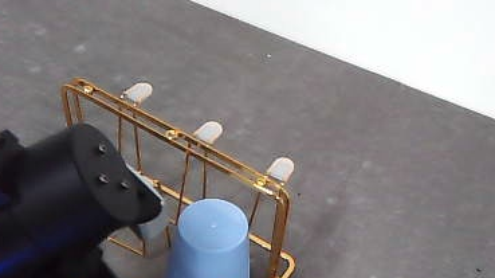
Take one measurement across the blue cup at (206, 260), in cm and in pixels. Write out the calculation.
Actual size ≈ 6.5 cm
Endpoints: (171, 255), (249, 268)
Apparent size = √((249 − 171)² + (268 − 255)²) = 79 px
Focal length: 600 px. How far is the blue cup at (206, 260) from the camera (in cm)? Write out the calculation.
Distance = focal length × actual size / apparent size = 600 × 6.5 / 79 = 49.4 cm
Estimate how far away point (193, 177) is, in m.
0.696
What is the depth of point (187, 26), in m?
0.891
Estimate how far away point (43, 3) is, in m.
0.862
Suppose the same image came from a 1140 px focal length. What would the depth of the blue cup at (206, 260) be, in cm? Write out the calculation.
Distance = focal length × actual size / apparent size = 1140 × 6.5 / 79 = 93.8 cm
